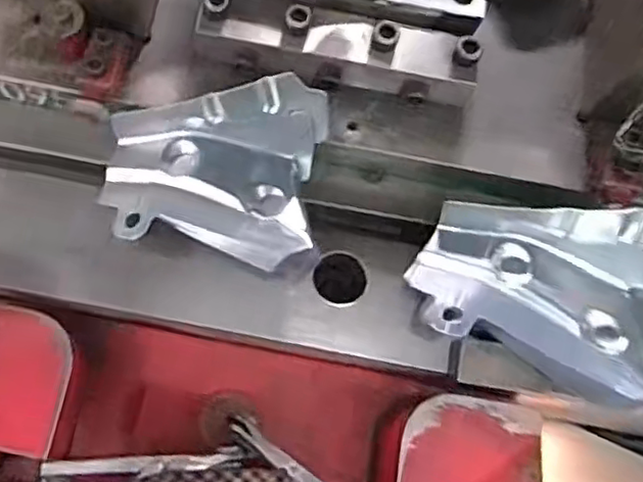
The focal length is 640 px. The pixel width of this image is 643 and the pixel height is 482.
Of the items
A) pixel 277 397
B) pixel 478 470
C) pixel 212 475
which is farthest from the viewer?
pixel 277 397

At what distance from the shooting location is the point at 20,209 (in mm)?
604

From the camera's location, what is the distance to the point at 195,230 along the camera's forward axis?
1.836ft

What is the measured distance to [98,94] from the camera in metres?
0.565

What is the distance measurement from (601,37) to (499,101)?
0.125 meters

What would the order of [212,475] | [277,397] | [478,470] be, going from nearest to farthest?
[212,475] < [478,470] < [277,397]

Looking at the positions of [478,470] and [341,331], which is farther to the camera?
[341,331]

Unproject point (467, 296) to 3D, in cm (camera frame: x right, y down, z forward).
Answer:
(12.1, 4.8, 57.1)

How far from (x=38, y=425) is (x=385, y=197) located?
0.375 m

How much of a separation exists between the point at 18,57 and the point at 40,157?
0.314 feet

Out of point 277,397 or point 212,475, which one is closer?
point 212,475

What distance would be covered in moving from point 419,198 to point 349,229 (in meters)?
0.081

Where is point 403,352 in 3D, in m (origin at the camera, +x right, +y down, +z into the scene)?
(0.072, 0.104, 0.607)

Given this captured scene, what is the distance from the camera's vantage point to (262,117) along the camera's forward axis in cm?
55.9

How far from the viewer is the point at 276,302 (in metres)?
0.601

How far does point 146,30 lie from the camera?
23.49 inches

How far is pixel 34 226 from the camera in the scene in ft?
2.000

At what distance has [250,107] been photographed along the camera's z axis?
55.5cm

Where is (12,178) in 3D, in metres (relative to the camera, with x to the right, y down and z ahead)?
(-0.305, -0.063, 0.596)

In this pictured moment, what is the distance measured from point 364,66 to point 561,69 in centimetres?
20.3

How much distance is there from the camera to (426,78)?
0.598m

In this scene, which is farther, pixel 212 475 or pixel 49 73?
pixel 49 73

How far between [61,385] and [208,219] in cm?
18.8
